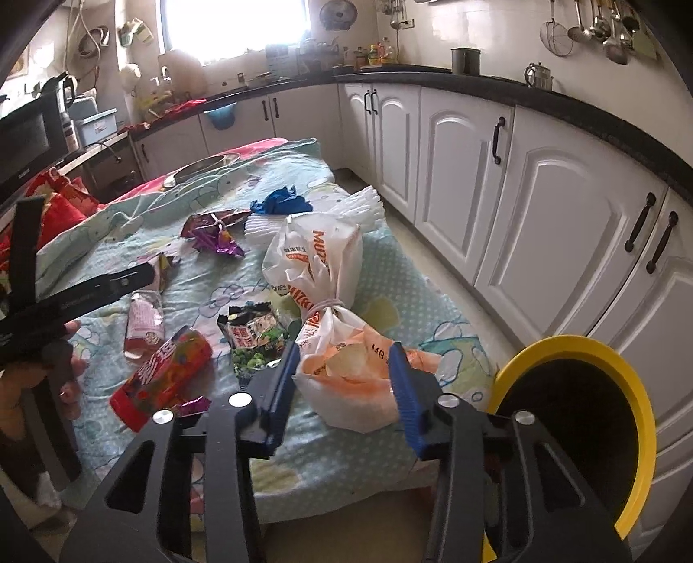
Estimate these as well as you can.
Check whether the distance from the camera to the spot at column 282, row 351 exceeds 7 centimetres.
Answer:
Yes
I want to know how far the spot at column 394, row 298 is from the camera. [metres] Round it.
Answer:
0.21 metres
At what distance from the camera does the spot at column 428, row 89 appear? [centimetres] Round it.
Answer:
66 centimetres
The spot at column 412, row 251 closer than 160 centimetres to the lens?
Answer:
Yes
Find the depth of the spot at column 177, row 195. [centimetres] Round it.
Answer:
40 centimetres
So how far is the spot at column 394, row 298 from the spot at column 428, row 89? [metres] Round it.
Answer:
0.82 metres
